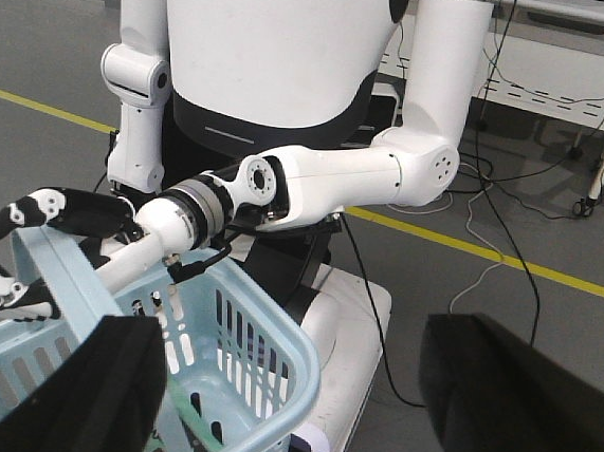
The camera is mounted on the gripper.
### Okay, pixel (x=482, y=226) versus pixel (x=71, y=92): which one's closer to the camera? Use a full sentence.
Of pixel (x=482, y=226) and pixel (x=71, y=92), the lower depth value goes to pixel (x=482, y=226).

### what is distance of pixel (x=334, y=133) to the camera
Report lengths in feet. Use a full sentence.
Pixel (x=334, y=133) lies at roughly 2.2 feet from the camera.

### Which one is deeper in the image, pixel (x=346, y=104) or pixel (x=399, y=323)? Use a full sentence.
From the camera's viewpoint, the farther of pixel (x=399, y=323) and pixel (x=346, y=104) is pixel (x=399, y=323).

### Tell me the distance from the viewpoint to pixel (x=428, y=224). Report lengths in feet. Use a full sentence.
The distance from the camera to pixel (x=428, y=224) comes out to 6.6 feet.

### How far is pixel (x=412, y=269) from me, looking through this camera, in feet? Use a full sentence.
From the viewpoint of this photo, pixel (x=412, y=269) is 5.9 feet away.

